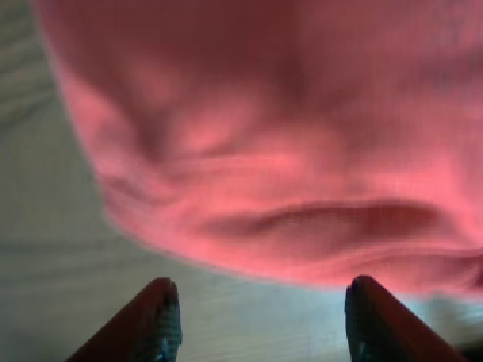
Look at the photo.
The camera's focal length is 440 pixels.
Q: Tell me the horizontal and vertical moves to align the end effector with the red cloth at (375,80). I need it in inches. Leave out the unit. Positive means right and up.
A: (1.5, 1.1)
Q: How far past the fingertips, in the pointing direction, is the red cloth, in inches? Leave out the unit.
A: 2.7
